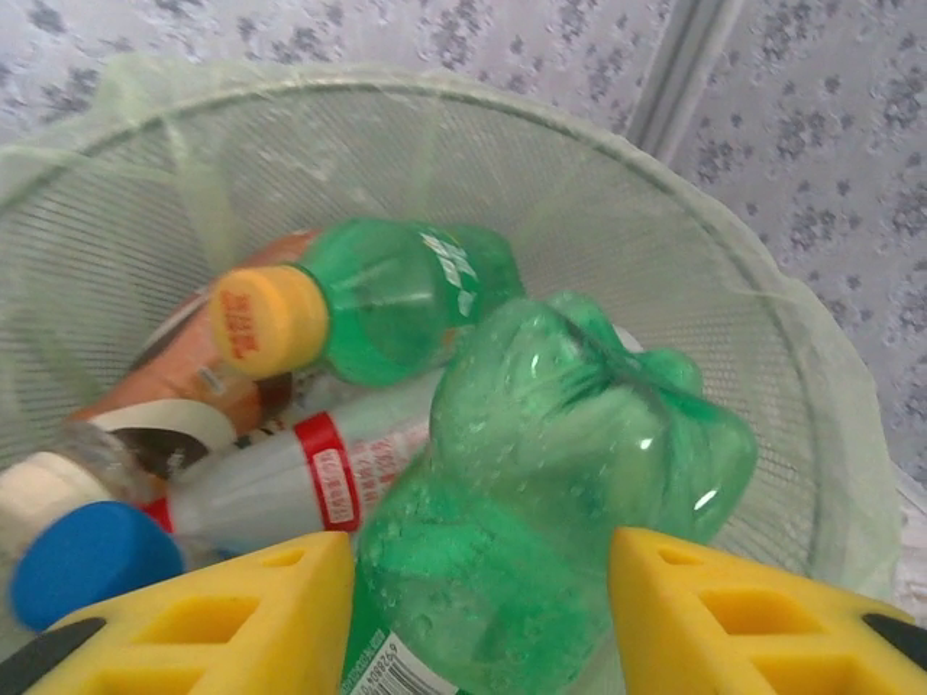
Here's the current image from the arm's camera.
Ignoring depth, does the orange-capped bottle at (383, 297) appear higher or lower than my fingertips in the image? Higher.
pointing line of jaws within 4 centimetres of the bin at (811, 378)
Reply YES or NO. NO.
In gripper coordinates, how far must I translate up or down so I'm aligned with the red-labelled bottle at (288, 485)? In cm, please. 5.5 down
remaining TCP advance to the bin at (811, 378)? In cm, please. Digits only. 8.3
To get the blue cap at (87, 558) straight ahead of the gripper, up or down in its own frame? down
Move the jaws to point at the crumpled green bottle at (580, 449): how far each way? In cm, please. 1.8 to the right / 1.0 up
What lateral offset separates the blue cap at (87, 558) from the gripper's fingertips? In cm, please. 8.5 to the left
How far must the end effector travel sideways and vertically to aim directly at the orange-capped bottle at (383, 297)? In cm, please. 3.1 to the left / 0.7 up
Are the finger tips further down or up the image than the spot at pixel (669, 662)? Up.
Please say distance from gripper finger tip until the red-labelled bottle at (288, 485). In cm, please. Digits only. 12.1
